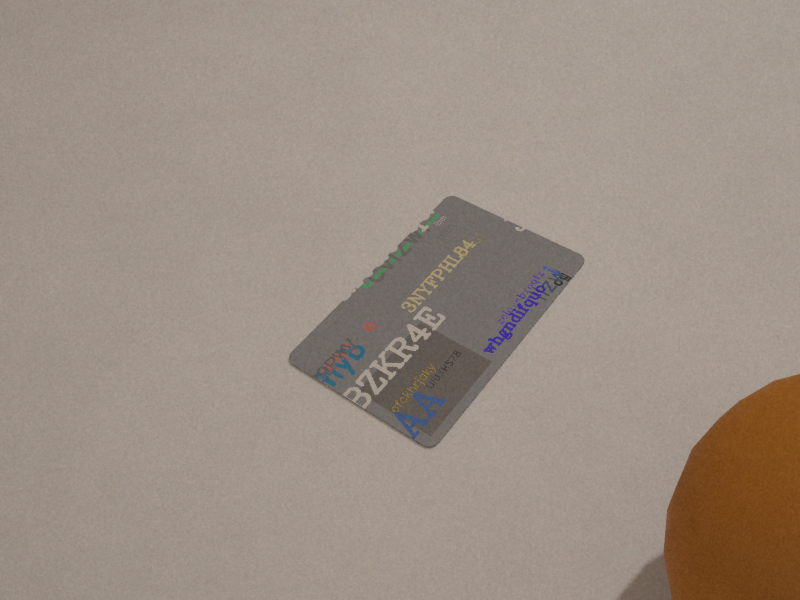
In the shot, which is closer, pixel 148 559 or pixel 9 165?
pixel 148 559

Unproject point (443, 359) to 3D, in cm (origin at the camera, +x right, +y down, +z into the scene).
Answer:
(1.3, 1.8, 25.5)

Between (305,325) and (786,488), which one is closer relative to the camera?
(786,488)

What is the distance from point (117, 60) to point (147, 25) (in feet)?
0.088

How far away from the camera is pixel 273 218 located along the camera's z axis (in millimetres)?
298

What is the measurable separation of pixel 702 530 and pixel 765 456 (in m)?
0.018

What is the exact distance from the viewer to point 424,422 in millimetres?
242

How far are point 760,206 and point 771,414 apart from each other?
144 millimetres

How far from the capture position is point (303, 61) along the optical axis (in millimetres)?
357

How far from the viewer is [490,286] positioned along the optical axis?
272 millimetres

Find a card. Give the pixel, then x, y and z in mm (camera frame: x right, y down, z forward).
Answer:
(437,318), at (11, 6, 265)

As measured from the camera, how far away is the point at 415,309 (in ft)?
0.879

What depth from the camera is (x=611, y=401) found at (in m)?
0.244

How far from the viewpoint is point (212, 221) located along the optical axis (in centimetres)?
29.9

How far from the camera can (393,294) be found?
272 millimetres

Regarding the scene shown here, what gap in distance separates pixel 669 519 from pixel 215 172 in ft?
0.670

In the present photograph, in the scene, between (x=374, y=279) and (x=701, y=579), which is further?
(x=374, y=279)

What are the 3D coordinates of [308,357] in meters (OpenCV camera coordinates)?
(-0.027, 0.017, 0.258)
